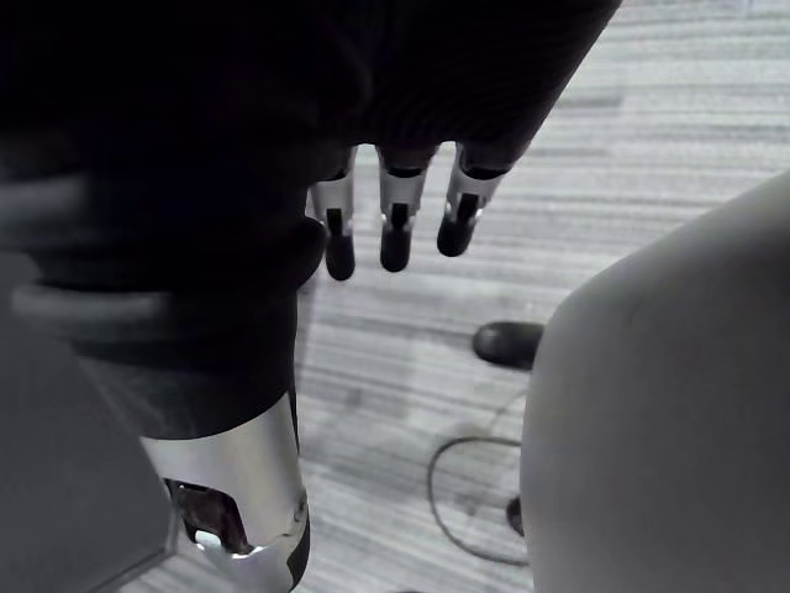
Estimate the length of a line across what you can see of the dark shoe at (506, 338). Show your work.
True size: about 6.2 cm
Edge pixels: (502, 364), (510, 323)
Size in the image = sqrt((510 - 502)^2 + (364 - 323)^2) = 42 px
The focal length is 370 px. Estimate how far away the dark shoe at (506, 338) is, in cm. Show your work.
Distance from the camera = focal length * true size / size in the image = 370 * 6.2 / 42 = 54.6 cm
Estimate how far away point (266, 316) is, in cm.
6.4
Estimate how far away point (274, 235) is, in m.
0.06
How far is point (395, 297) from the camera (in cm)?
61.5
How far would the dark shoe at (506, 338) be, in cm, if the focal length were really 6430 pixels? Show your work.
Distance from the camera = focal length * true size / size in the image = 6430 * 6.2 / 42 = 949.2 cm
